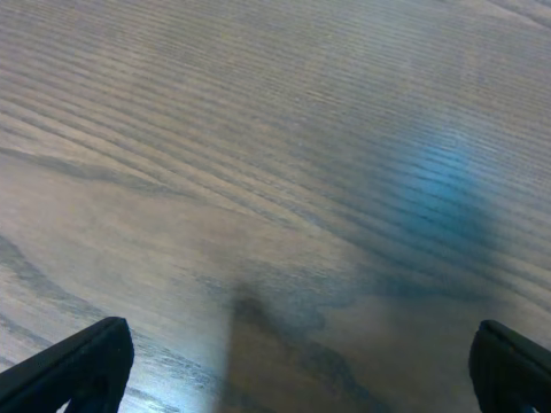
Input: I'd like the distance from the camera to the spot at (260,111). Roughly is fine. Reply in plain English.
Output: The spot at (260,111) has a depth from the camera of 20 centimetres.
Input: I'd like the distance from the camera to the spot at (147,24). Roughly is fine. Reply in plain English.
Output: The spot at (147,24) has a depth from the camera of 23 centimetres.
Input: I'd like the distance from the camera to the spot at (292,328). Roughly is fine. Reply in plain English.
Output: The spot at (292,328) has a depth from the camera of 16 centimetres.
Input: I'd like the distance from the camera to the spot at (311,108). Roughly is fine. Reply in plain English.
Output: The spot at (311,108) has a depth from the camera of 20 centimetres.
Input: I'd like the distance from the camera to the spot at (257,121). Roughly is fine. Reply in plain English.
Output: The spot at (257,121) has a depth from the camera of 20 centimetres.
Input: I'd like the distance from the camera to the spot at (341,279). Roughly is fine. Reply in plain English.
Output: The spot at (341,279) has a depth from the camera of 16 centimetres.
